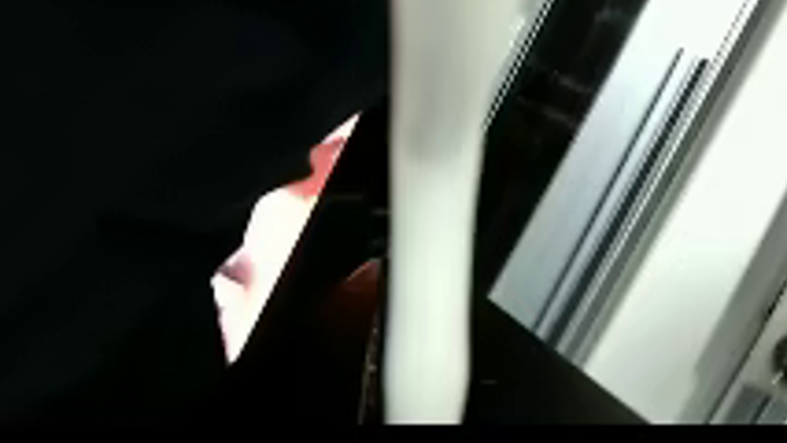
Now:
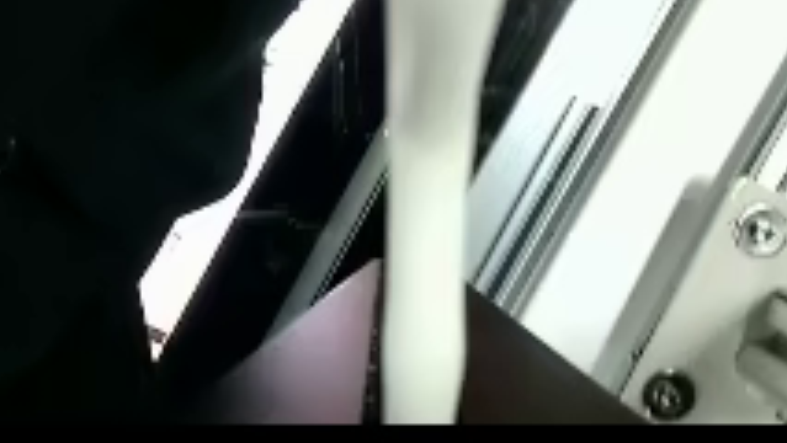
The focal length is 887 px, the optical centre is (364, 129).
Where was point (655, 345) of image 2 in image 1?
[780, 298]
